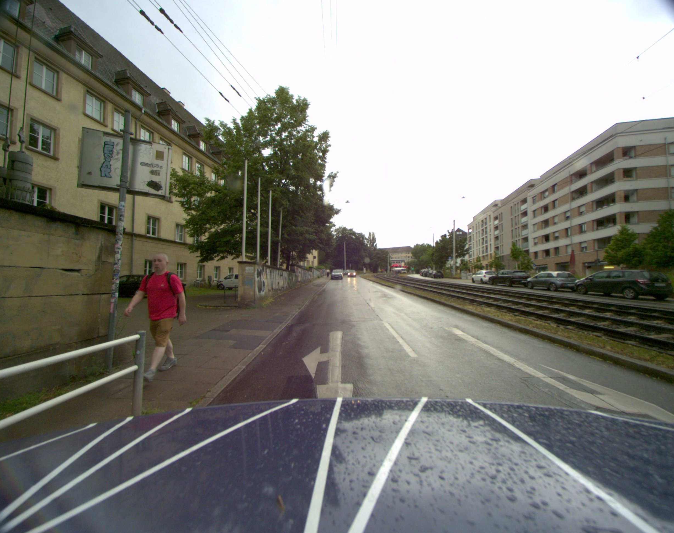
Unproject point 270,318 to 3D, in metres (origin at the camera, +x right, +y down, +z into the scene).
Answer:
(-2.32, 1.80, 8.67)

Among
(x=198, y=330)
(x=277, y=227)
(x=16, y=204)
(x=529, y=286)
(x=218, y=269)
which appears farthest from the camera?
(x=218, y=269)

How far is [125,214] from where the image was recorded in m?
20.4

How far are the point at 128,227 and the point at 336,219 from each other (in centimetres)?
1702

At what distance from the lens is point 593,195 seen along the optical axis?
3703 cm

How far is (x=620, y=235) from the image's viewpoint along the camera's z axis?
24.6 m

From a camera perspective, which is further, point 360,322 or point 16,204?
point 360,322

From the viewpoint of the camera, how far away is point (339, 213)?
84.0 feet

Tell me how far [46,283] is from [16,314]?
0.45 meters

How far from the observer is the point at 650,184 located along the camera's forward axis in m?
32.1

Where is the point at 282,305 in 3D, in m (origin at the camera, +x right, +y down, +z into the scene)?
(-2.52, 1.79, 11.59)

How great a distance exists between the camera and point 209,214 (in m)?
15.6

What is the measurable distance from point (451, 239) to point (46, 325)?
53.1 m

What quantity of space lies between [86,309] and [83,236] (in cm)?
100

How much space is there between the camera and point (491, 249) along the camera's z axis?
74.6 m

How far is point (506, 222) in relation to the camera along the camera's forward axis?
2544 inches

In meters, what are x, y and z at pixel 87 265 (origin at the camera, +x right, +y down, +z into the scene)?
(-3.44, 0.00, 3.50)

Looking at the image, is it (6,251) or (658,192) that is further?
(658,192)

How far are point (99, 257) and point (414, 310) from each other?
9078 mm

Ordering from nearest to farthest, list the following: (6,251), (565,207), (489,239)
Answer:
(6,251), (565,207), (489,239)

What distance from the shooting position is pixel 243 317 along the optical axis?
8.75m

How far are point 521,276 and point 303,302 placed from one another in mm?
20838

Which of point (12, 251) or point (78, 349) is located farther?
point (78, 349)
